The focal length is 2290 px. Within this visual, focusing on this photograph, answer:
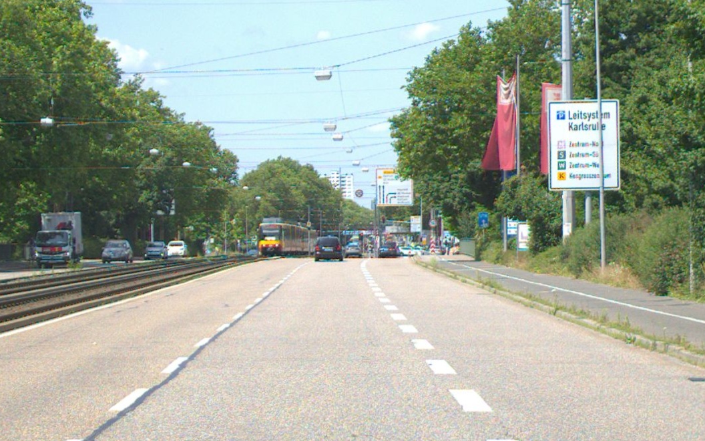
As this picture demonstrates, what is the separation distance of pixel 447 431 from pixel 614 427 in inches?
55.7

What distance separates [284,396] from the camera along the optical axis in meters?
21.3

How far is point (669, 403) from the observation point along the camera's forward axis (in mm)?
20679

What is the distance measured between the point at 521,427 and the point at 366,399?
343 centimetres

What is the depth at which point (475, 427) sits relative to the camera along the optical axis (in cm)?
1792

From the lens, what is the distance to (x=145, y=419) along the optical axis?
1853 cm

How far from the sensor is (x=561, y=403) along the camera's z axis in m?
20.5

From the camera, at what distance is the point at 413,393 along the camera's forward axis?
21936 mm

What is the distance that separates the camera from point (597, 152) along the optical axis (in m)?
76.9

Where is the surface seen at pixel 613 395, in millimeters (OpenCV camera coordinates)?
(2527, 1680, 22104)

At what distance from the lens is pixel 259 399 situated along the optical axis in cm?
2113

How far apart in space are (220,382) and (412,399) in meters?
3.11

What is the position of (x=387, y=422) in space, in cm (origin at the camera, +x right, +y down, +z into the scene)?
(28, 162, 1842)

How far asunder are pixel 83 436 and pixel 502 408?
444 centimetres

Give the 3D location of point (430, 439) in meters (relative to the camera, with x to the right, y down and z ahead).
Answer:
(0.58, 1.60, 16.89)

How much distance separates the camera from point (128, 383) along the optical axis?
76.1ft
